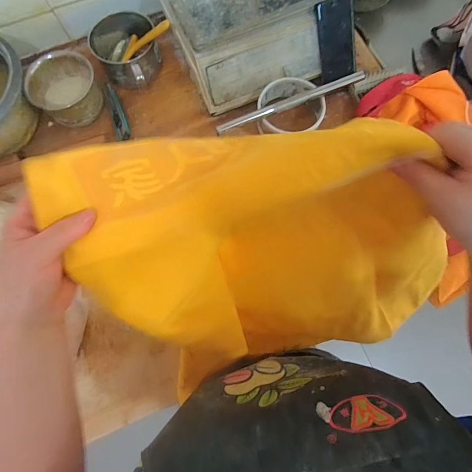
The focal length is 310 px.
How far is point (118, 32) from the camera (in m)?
0.59
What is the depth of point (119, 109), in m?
0.62
